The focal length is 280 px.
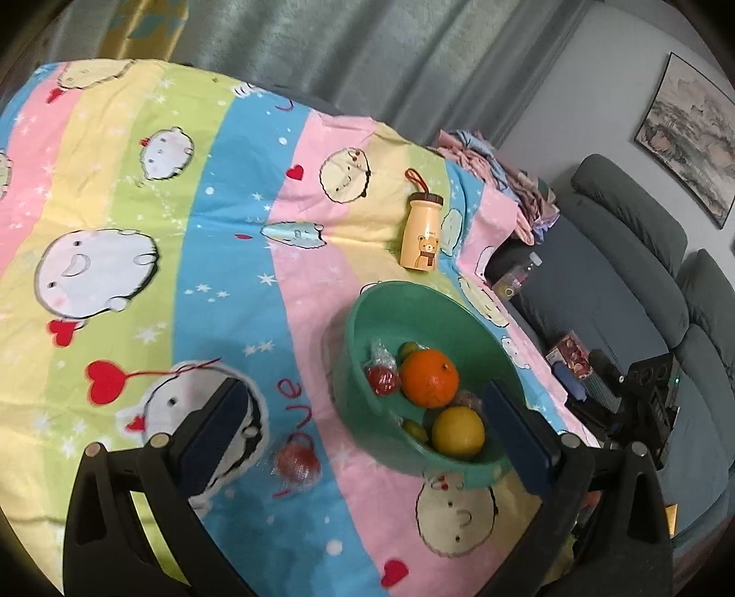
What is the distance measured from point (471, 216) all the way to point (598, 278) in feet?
1.534

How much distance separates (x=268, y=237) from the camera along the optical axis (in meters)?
0.389

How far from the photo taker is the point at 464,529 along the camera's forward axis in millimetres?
188

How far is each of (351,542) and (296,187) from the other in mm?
424

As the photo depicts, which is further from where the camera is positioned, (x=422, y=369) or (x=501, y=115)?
(x=501, y=115)

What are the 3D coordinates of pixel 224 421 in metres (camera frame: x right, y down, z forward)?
(-0.052, 0.044, 0.085)

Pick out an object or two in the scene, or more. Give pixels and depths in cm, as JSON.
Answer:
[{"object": "yellow bottle", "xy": [422, 229], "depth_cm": 47.4}, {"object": "wrapped red fruit", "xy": [297, 462], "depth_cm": 16.5}]

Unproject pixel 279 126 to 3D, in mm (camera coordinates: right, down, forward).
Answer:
(-131, -255, 343)

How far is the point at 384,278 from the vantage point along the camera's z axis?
0.439m

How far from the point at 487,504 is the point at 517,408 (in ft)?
0.752

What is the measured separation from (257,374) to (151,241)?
0.705 ft

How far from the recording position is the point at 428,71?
756mm

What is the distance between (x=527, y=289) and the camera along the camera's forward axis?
0.708 meters

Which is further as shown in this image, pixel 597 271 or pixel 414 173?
pixel 597 271

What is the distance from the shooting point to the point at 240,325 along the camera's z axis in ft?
0.834

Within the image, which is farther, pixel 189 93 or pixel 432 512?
pixel 189 93

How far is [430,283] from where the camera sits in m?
0.511

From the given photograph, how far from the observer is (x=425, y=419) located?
0.897 ft
